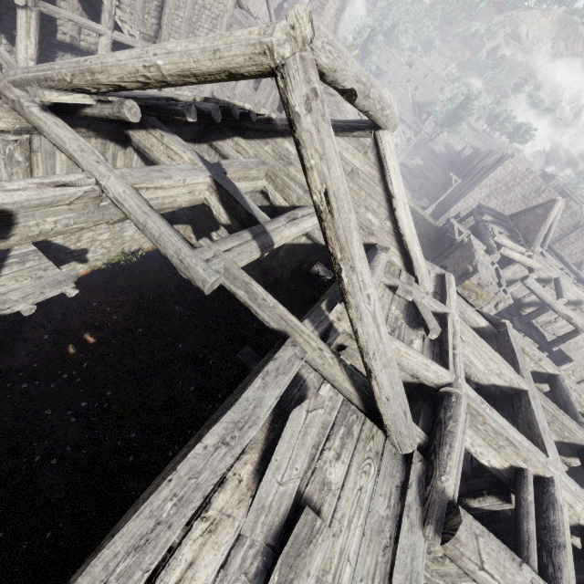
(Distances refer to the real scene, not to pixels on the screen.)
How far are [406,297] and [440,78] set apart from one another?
7643cm

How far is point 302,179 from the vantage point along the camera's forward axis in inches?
322

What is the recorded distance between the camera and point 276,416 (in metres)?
3.65

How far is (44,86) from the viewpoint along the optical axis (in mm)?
4484

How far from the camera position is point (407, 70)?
63125 millimetres

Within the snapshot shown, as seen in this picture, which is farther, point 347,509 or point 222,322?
point 222,322

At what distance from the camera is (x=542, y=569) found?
4.20 metres

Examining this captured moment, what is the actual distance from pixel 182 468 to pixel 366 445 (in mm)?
2528

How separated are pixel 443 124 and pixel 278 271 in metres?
67.5

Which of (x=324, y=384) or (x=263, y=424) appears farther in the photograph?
(x=324, y=384)

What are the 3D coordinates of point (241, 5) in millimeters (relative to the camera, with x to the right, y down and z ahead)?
(-2710, -15356, 15625)

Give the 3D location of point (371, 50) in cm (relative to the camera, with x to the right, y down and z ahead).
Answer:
(1524, -4606, 5572)

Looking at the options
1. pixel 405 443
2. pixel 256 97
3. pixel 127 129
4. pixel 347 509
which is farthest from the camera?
pixel 256 97

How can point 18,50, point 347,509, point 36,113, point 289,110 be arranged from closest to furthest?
point 289,110 → point 347,509 → point 36,113 → point 18,50

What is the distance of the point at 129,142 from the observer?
732 centimetres

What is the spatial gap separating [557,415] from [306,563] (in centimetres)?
716

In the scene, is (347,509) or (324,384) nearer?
(347,509)

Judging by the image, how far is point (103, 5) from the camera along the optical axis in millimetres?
10242

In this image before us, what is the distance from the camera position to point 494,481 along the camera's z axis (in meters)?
5.69

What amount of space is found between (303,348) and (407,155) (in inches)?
2170

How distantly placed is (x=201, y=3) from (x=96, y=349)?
55.6 feet

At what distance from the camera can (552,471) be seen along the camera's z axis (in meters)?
5.10

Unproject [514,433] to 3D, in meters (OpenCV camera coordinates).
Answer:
(3.90, 2.49, 5.12)
